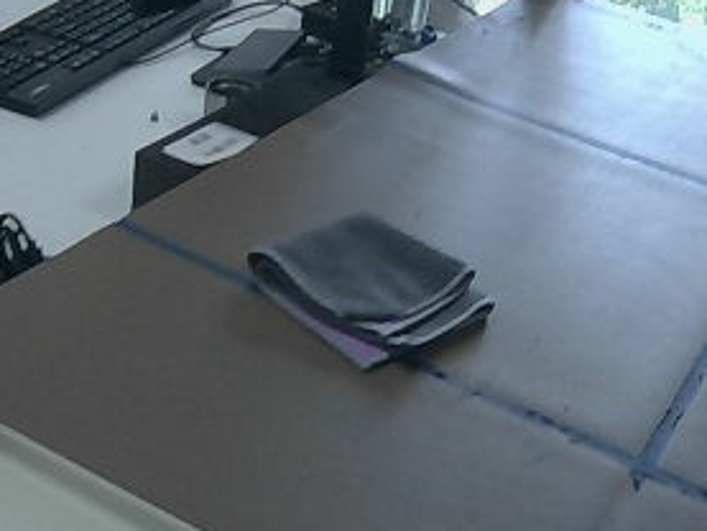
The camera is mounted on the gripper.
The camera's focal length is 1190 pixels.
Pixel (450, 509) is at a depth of 25.0 in.
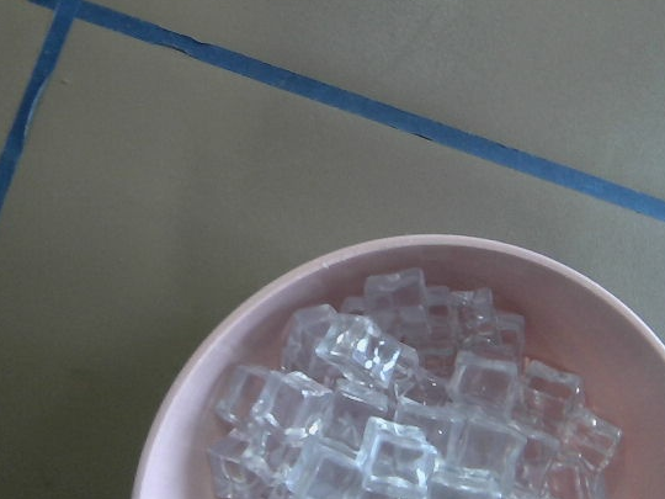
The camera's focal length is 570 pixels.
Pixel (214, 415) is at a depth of 9.4 in.
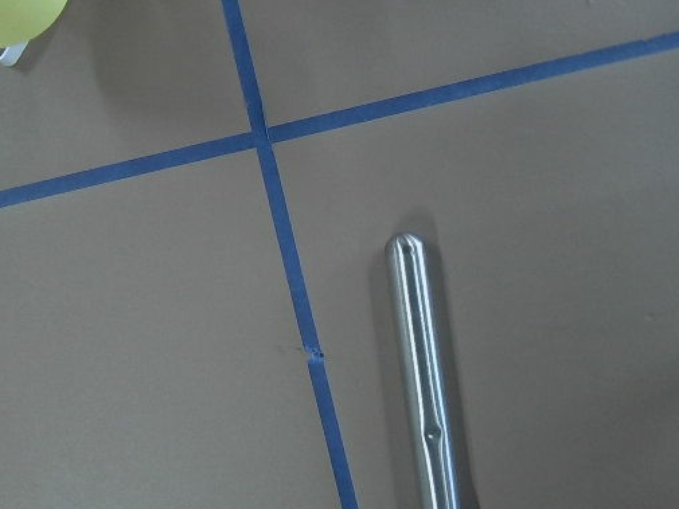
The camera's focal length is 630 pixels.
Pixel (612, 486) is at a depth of 15.4 in.
